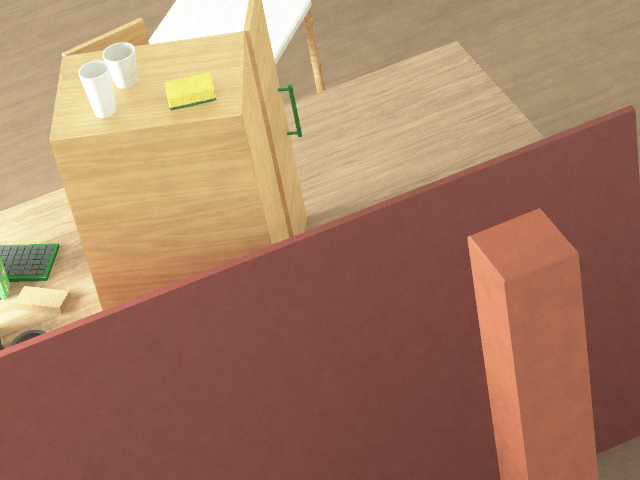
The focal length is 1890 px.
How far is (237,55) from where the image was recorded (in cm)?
406.1

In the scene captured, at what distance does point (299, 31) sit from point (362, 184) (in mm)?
1856

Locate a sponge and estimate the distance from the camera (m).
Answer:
[190,91], 3.931 m

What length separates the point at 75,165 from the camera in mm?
3972

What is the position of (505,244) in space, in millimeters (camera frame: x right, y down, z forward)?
(345, 8, 3514)

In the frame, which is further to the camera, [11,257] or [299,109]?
[299,109]

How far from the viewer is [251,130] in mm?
4025

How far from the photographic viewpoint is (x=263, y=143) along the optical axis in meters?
4.22

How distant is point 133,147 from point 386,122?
1.19 metres

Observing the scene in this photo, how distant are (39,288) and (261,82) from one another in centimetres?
84.0

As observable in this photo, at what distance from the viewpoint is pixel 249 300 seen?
4104mm

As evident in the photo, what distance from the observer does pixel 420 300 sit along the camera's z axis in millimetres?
4305

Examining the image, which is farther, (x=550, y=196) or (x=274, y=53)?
(x=274, y=53)

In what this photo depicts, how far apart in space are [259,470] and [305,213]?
26.86 inches

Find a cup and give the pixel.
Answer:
(98, 87)

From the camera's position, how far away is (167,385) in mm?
4152

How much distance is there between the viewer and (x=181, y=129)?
3.92 metres

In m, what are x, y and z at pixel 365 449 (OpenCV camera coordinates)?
(0.109, 0.501, 4.515)
